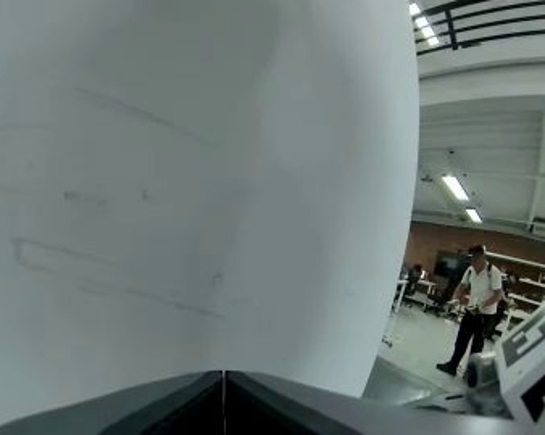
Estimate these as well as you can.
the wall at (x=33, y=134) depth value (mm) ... 108
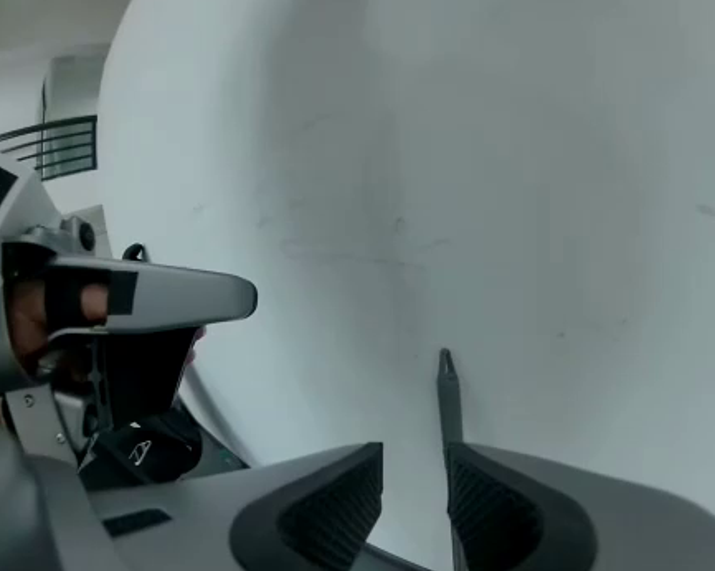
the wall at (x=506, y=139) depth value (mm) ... 131
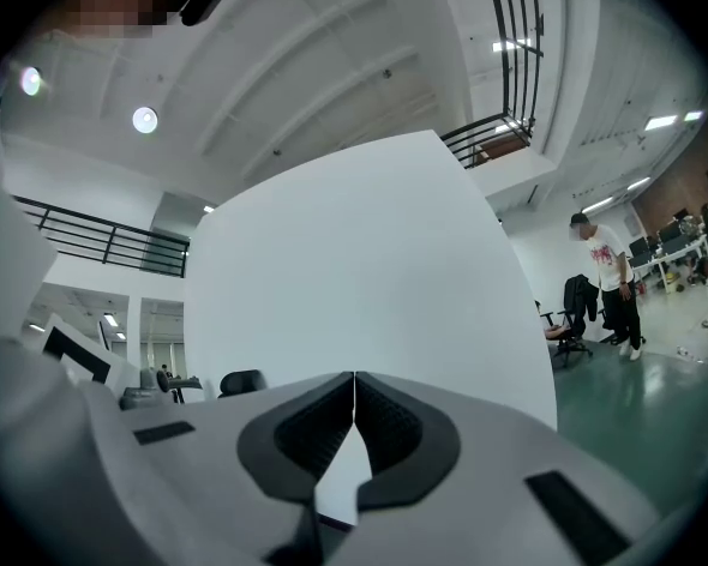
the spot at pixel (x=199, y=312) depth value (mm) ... 1697
